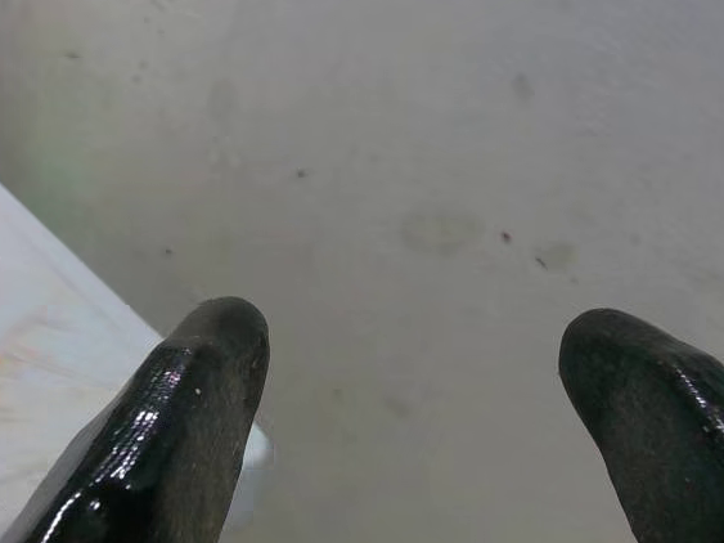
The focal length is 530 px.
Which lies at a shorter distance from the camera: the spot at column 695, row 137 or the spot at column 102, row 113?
the spot at column 695, row 137
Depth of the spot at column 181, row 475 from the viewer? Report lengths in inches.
2.5 inches
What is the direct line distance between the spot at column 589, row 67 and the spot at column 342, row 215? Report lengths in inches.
10.2 inches
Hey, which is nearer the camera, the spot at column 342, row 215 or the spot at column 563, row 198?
the spot at column 563, row 198
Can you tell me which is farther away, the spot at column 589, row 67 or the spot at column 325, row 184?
the spot at column 325, row 184
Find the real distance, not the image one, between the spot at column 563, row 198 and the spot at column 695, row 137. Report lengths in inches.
3.7 inches
